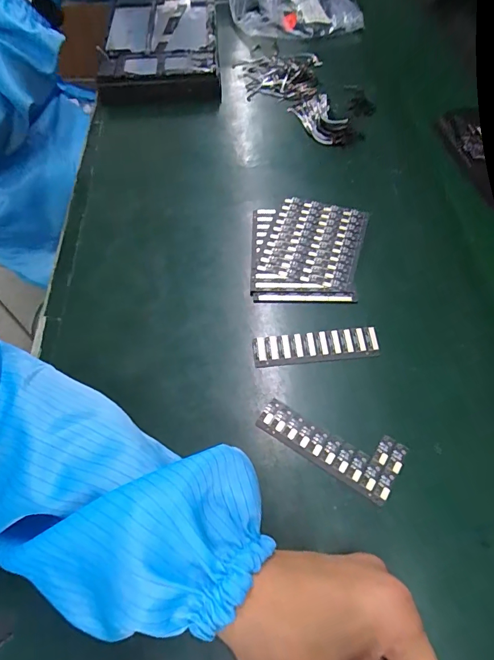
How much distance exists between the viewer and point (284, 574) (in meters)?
0.19

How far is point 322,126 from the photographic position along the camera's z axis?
1.546 ft

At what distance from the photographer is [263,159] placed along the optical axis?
18.20 inches

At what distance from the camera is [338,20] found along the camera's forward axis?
2.000 feet

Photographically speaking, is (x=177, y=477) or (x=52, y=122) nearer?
(x=177, y=477)

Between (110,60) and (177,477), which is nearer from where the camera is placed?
(177,477)

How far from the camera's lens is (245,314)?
1.107 ft

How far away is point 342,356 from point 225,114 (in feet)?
1.24

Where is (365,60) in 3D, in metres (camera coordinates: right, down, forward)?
(0.177, -0.403, 0.587)

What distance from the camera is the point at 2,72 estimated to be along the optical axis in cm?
48.1

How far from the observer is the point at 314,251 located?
14.42 inches

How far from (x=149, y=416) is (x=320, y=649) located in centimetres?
17.8

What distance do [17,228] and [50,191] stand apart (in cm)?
8.7

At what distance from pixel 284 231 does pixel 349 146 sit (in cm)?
16.3

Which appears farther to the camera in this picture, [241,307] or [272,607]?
[241,307]

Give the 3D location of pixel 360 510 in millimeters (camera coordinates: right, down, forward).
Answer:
(75, 119, 258)

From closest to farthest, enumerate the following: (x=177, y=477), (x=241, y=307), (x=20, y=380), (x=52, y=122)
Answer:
(x=177, y=477) < (x=20, y=380) < (x=241, y=307) < (x=52, y=122)

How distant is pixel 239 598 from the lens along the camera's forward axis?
0.569ft

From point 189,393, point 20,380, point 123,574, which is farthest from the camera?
point 189,393

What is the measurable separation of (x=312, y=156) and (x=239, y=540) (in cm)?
40.2

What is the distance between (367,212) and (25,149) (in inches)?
19.93

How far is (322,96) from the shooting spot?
0.51m

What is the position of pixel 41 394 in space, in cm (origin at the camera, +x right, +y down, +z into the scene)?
(-12.1, 3.8, 23.0)
